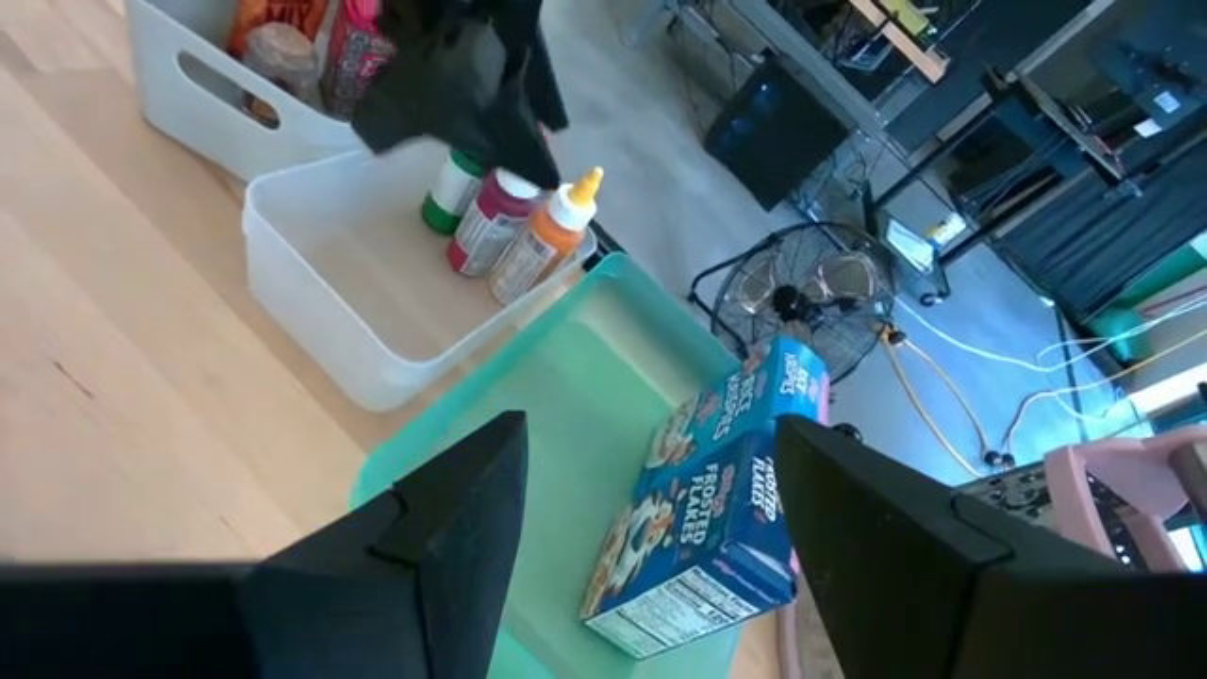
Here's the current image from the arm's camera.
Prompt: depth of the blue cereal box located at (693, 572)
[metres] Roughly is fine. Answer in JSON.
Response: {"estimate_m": 0.27}

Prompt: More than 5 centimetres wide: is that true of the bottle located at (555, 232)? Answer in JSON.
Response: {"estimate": false}

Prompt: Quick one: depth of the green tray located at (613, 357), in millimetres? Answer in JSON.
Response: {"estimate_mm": 459}

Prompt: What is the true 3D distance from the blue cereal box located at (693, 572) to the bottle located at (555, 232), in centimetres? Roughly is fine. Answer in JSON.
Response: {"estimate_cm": 21}

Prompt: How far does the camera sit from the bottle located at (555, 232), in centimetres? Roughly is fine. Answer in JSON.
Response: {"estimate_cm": 38}

